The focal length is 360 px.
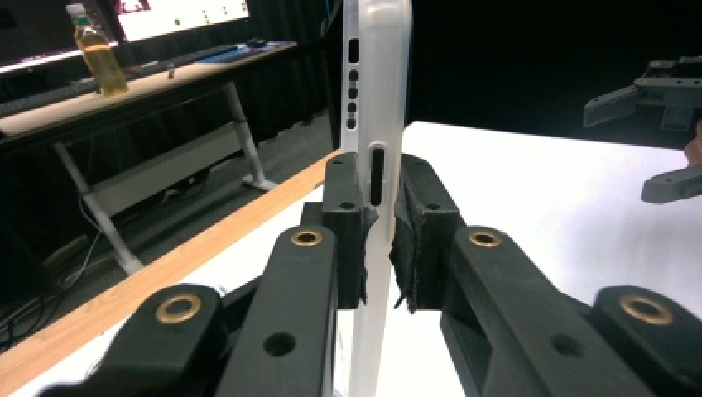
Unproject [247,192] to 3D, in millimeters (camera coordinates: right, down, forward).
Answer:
(-569, -34, 1980)

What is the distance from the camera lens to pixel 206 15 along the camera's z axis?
1.58 m

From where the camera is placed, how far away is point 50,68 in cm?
132.0

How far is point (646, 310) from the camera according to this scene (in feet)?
0.20

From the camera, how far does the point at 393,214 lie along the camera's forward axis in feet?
0.32

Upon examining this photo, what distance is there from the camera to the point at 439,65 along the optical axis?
1030 millimetres

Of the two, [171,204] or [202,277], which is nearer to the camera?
[202,277]

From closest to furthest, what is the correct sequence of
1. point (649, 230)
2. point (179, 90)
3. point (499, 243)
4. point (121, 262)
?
point (499, 243) → point (649, 230) → point (179, 90) → point (121, 262)

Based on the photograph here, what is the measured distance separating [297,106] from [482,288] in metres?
2.69

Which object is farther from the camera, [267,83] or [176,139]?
[267,83]

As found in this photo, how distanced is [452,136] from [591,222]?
0.945 ft

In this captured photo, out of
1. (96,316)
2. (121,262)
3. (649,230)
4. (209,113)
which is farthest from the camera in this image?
(209,113)

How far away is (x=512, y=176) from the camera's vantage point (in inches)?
19.50

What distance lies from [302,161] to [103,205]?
103.7 cm

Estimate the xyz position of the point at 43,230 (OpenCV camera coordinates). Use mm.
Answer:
(-1263, 131, 1465)

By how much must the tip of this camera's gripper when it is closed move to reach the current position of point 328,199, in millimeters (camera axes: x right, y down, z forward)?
(-15, -2, -23)

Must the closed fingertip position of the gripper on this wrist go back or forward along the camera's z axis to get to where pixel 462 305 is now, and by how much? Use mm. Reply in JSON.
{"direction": "back", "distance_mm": 34}

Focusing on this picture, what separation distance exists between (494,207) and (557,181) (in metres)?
0.10

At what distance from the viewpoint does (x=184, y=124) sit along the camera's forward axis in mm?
1879

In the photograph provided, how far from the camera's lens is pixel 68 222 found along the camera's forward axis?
1.54m

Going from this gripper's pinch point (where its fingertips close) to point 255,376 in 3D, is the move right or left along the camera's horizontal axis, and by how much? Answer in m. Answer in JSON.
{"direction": "left", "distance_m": 0.022}

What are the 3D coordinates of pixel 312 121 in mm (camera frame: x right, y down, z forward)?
(-300, -600, 2789)

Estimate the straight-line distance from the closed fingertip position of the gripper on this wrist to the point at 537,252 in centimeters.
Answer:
31.5

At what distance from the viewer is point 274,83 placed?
243.9cm

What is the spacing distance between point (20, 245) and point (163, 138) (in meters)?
0.76

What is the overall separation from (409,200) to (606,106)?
1.003 feet

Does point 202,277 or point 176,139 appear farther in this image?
point 176,139
